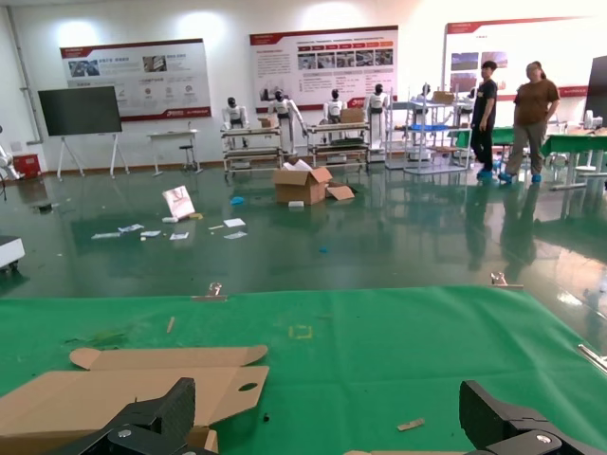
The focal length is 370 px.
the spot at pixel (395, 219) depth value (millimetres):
4054
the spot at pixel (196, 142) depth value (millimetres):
6976
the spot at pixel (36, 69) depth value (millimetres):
6254
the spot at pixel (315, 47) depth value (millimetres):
6491
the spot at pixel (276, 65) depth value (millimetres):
6574
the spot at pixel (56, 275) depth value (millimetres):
3015
